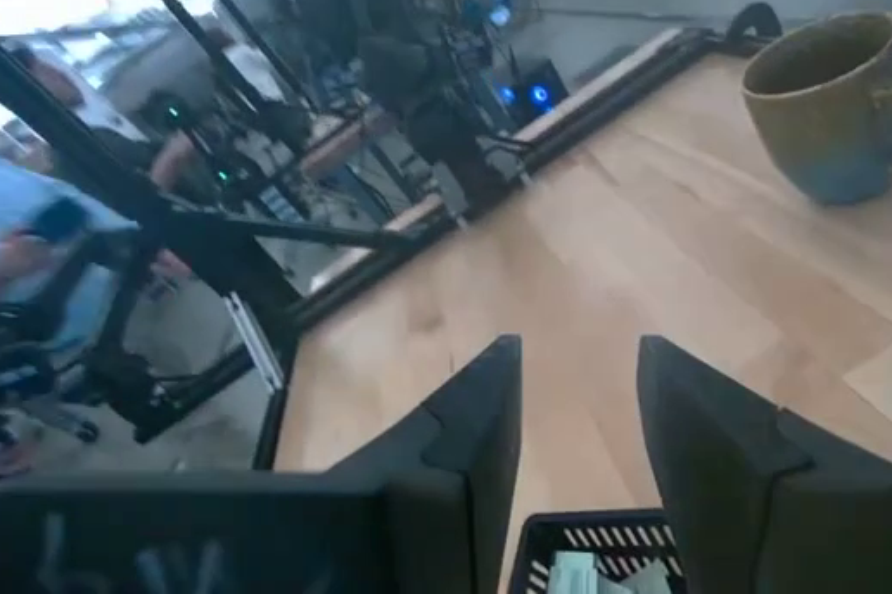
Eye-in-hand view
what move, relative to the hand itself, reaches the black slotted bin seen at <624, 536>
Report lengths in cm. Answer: right 4.1, down 16.2, forward 12.1
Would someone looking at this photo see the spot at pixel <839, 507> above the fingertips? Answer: no
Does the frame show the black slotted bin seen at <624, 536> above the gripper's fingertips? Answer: no
